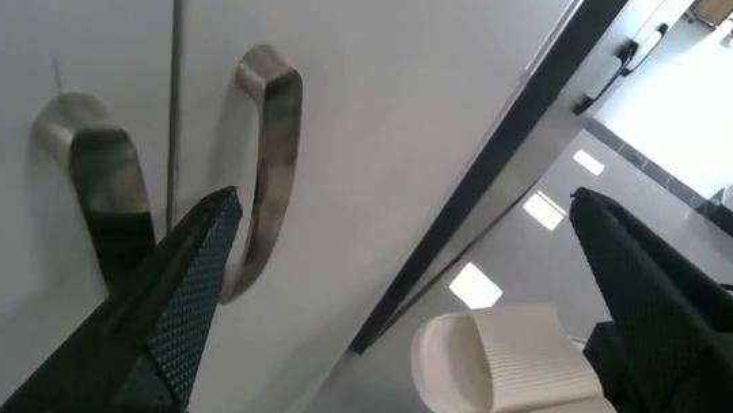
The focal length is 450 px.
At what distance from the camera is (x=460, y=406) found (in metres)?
0.322

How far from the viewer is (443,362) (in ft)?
1.127

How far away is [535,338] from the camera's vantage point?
12.22 inches

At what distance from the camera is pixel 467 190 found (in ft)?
1.854

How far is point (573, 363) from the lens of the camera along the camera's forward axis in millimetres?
300

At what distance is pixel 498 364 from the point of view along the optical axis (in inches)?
11.59

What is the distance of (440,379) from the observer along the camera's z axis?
335 millimetres

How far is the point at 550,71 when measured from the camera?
44.6 cm

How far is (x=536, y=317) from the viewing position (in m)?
0.325
